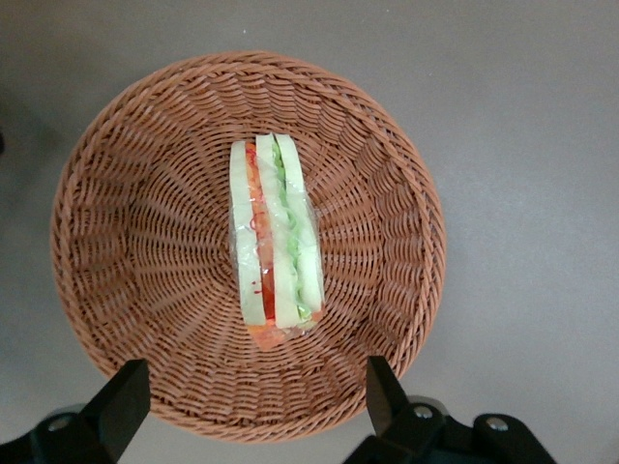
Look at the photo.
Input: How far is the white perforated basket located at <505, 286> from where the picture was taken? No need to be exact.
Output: This photo doesn't show any white perforated basket.
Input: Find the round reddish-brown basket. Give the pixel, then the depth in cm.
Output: <145, 242>, 32 cm
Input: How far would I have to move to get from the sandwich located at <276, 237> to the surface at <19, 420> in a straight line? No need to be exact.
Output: 35 cm
